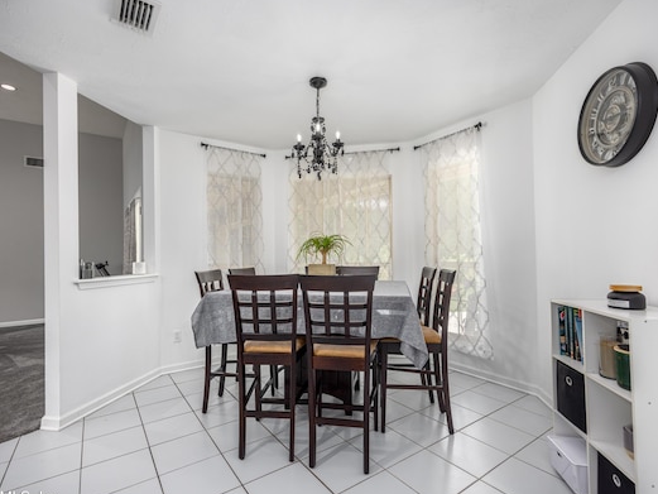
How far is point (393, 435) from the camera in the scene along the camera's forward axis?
6.89ft

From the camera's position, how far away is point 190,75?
7.86ft

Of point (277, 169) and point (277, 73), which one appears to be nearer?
point (277, 73)

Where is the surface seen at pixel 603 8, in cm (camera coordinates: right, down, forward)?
(150, -131, 180)

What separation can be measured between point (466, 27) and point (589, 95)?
0.85 meters

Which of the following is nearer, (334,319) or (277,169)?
(334,319)

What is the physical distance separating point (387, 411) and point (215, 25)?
2.87 meters

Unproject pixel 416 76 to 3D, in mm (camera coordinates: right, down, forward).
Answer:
(662, -1304, 2468)

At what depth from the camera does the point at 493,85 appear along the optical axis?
2.61m

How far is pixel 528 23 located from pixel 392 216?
219 centimetres

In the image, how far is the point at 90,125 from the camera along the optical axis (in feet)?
16.3

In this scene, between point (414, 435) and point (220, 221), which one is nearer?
point (414, 435)

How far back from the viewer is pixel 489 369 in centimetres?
307

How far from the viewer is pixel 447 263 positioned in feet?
10.9

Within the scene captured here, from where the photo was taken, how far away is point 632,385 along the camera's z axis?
1.21 metres

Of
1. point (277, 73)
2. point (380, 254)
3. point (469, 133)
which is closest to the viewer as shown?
point (277, 73)

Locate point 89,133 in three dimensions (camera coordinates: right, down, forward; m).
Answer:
(-4.07, -1.91, 5.31)

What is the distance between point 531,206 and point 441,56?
1.47m

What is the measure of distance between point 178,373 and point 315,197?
2.50 metres

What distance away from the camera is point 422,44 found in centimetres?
208

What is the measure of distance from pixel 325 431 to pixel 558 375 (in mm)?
1469

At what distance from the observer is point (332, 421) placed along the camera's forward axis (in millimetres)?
1784

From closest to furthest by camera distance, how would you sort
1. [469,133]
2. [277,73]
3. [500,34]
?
[500,34] < [277,73] < [469,133]
